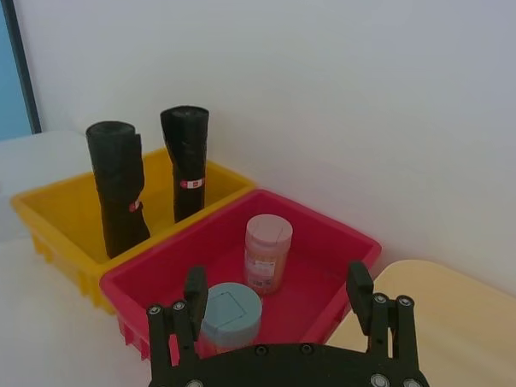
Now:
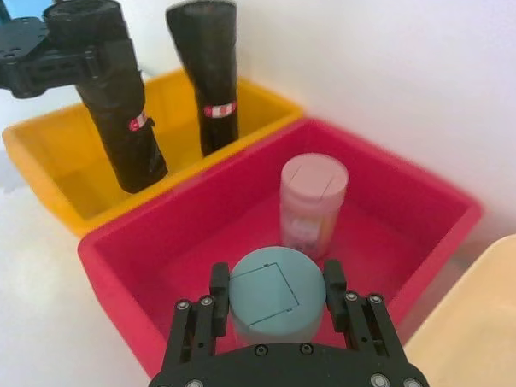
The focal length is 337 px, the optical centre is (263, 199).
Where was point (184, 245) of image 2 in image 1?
[168, 287]
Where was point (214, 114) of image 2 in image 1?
[189, 187]
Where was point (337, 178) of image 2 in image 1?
[285, 229]
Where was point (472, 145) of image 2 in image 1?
[370, 205]
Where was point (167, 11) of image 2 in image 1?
[161, 113]
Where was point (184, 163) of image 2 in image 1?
[158, 226]
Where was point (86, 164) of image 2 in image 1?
[73, 227]
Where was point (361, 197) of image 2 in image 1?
[302, 247]
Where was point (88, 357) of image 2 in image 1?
[94, 380]
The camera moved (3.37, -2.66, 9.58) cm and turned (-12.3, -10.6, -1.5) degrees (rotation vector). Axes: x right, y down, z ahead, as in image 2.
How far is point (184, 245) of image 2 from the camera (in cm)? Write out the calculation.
Match in image 1: (168, 287)
Lens distortion: small
Without the rotation = (168, 287) rotated by (12.3, 10.6, 1.5) degrees = (234, 209)
Shift in x = 234 - 184 = 50 px
Pixels from centre = 234 - 263 = -29 px
Depth = (focal length * move right - pixels from centre * move ahead) / shift = (337 * 3.37 - (-29) * 9.58) / 50 = (1135.69 - (-277.82)) / 50 = 1413.51 / 50 = 28.3 cm
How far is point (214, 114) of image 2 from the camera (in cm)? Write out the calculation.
Match in image 1: (189, 187)
Lens distortion: small
Without the rotation = (189, 187) rotated by (12.3, 10.6, 1.5) degrees = (253, 113)
Shift in x = 253 - 214 = 39 px
Pixels from centre = 253 - 263 = -10 px
Depth = (focal length * move right - pixels from centre * move ahead) / shift = (337 * 3.37 - (-10) * 9.58) / 39 = (1135.69 - (-95.8)) / 39 = 1231.49 / 39 = 31.6 cm
